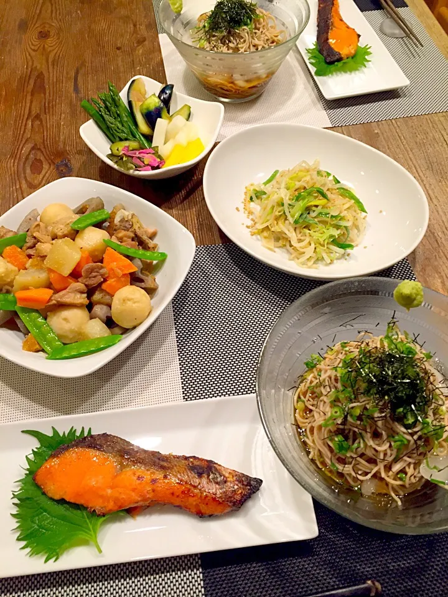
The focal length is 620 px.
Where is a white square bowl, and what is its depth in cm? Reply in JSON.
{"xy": [198, 117], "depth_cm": 64.4}
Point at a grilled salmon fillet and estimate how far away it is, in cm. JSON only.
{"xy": [139, 478], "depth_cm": 44.3}
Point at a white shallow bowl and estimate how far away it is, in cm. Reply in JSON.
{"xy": [338, 159], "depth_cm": 63.2}
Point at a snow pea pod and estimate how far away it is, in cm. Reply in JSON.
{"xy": [83, 347], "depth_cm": 48.8}
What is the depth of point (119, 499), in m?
0.44
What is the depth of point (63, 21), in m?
0.82
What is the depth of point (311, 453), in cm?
45.1
